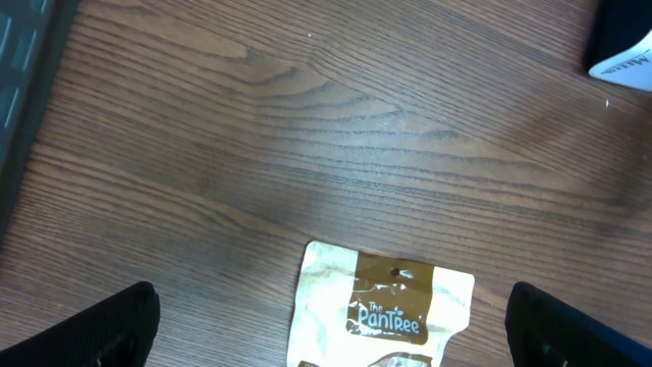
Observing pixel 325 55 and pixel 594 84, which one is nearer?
pixel 325 55

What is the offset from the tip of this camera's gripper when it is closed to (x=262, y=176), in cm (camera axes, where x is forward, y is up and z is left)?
(17.1, 4.0, 5.1)

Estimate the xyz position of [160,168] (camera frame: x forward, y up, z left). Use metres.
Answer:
(0.257, 0.012, 0.130)

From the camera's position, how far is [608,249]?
310 mm

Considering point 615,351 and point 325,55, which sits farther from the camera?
point 325,55

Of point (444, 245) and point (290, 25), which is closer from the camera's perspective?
point (290, 25)

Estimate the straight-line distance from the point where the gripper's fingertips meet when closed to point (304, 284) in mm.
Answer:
192

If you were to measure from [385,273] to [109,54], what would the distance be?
279mm

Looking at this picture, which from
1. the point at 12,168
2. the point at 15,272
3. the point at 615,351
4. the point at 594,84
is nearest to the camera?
the point at 615,351

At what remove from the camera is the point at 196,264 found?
267 mm

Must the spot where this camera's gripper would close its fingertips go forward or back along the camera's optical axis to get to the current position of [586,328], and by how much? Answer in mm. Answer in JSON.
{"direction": "back", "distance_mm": 28}

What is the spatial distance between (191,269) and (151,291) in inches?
7.43

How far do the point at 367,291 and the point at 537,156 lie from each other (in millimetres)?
192

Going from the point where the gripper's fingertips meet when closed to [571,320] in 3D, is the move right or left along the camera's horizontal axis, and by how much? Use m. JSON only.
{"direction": "right", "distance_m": 0.053}

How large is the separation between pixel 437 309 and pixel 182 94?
279 millimetres

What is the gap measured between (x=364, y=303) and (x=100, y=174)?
0.237 metres

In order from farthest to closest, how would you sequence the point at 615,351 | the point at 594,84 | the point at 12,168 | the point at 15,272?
the point at 594,84, the point at 15,272, the point at 12,168, the point at 615,351

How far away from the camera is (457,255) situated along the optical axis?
29.3 centimetres

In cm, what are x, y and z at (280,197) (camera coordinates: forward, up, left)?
(27.0, -1.0, 3.8)

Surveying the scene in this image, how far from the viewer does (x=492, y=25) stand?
276 mm

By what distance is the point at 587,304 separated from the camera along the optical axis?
313mm

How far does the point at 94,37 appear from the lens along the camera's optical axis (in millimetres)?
243

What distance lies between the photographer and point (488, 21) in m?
0.275

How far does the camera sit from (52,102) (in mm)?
244

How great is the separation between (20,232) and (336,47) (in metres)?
0.282

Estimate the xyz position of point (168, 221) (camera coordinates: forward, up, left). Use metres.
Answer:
(0.262, -0.029, 0.126)

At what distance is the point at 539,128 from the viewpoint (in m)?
0.290
